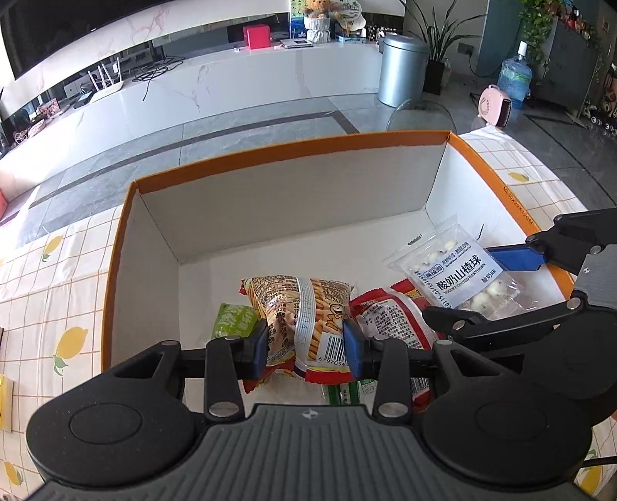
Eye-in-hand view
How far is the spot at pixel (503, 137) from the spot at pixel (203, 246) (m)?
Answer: 0.600 m
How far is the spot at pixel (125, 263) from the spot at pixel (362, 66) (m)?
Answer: 1.627 m
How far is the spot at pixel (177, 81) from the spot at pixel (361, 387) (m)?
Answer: 1.487 m
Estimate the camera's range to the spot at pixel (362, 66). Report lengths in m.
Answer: 1.323 m
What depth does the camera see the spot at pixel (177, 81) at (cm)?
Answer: 110.0 cm
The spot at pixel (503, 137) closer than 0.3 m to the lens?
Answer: no
